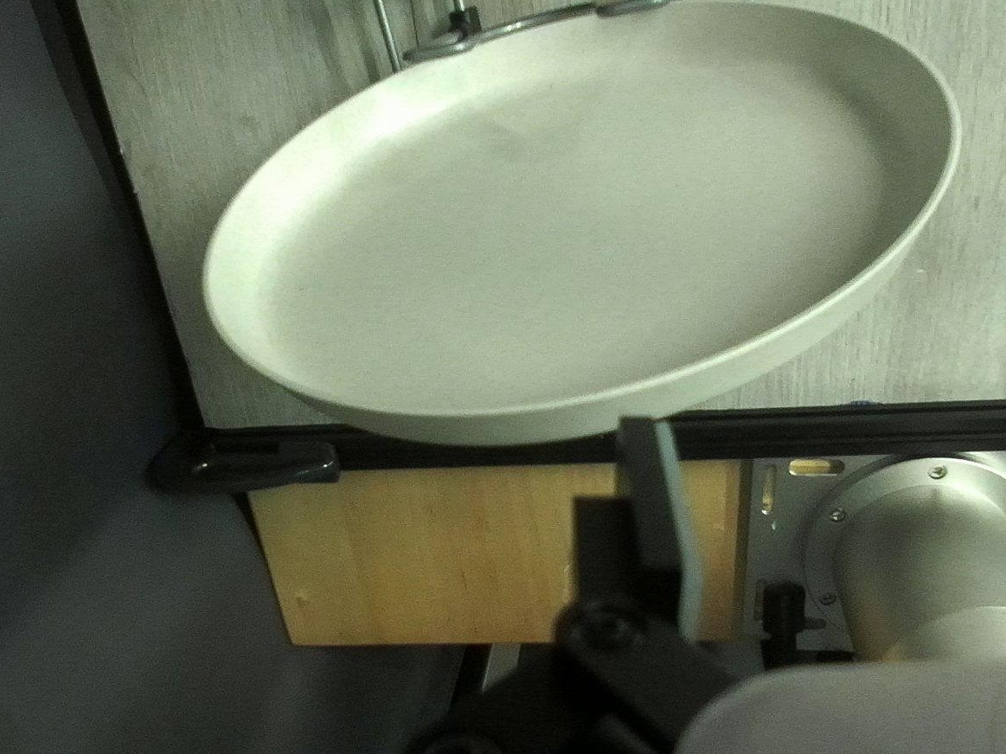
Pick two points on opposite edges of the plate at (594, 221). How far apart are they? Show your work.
Real size ~ 23.8 cm
Edge pixels: (213, 325), (959, 121)
Size in pixels = sqrt((959 - 213)**2 + (325 - 121)**2) = 773 px
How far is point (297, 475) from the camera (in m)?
0.507
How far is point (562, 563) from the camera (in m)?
0.556
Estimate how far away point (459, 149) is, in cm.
39.0
